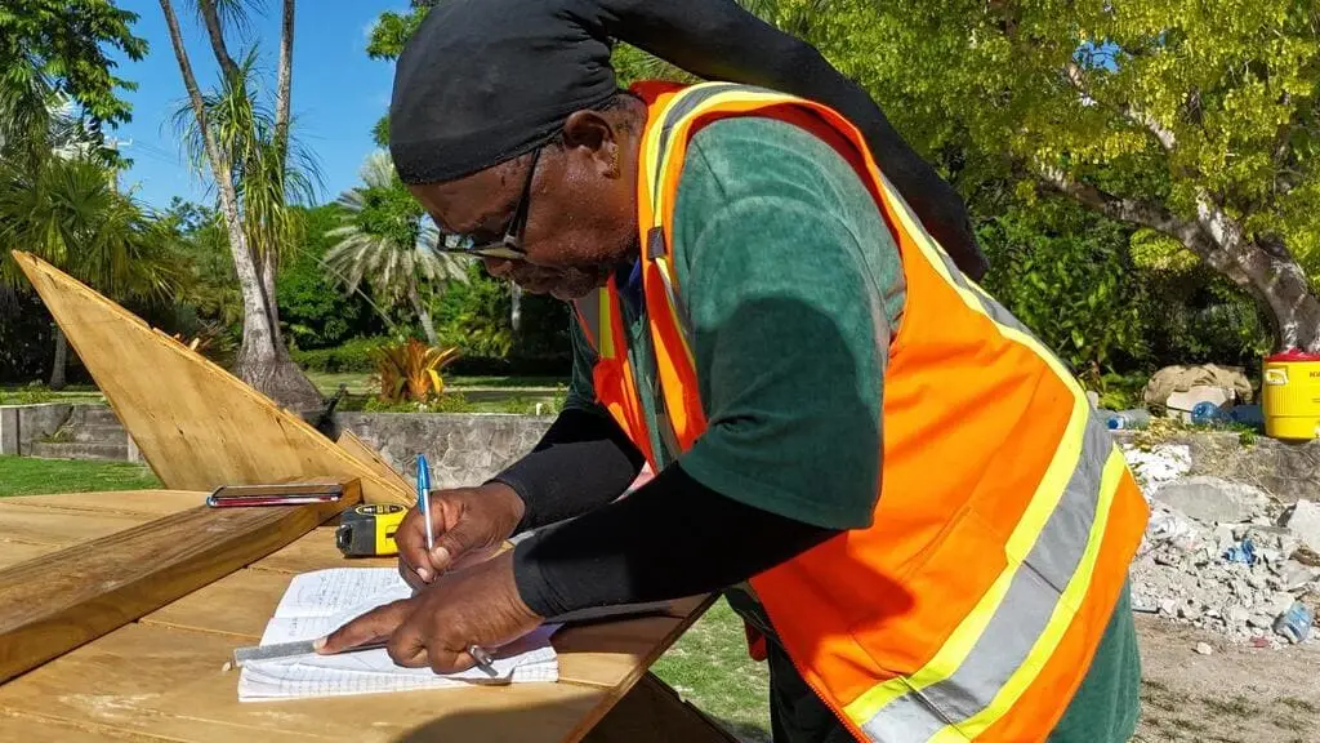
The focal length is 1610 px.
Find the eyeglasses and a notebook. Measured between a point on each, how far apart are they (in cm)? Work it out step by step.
Eyeglasses: pixel (509, 234), depth: about 122.2 cm
Notebook: pixel (371, 666), depth: about 131.1 cm
Difference across the image: about 36.4 cm
Depth difference = 131.1 - 122.2 = 8.9 cm
Straight-line distance = sqrt(difference across the image^2 + depth difference^2) = sqrt(36.4^2 + 8.9^2) = 37.5 cm
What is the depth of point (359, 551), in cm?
174.7
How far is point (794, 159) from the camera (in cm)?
108.2
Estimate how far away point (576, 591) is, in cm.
115.3
